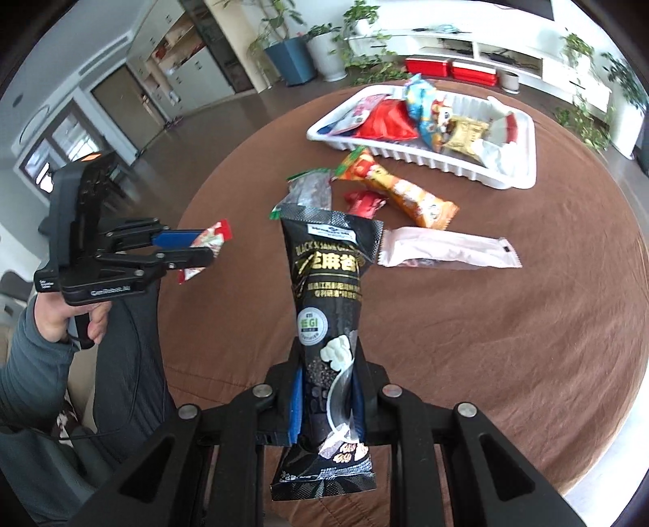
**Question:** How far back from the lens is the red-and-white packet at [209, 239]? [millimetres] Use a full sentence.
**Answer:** The camera depth at the red-and-white packet at [209, 239] is 192 mm.

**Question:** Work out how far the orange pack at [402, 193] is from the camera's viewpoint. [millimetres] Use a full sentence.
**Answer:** In camera coordinates, the orange pack at [402, 193] has a depth of 198 mm.

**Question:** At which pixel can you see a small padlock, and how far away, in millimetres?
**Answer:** There isn't a small padlock in this view.

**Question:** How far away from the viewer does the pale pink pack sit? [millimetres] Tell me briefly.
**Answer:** The depth of the pale pink pack is 168 mm.

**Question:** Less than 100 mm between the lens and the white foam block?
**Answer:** I don't see the white foam block anywhere in the frame.

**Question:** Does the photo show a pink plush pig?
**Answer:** no

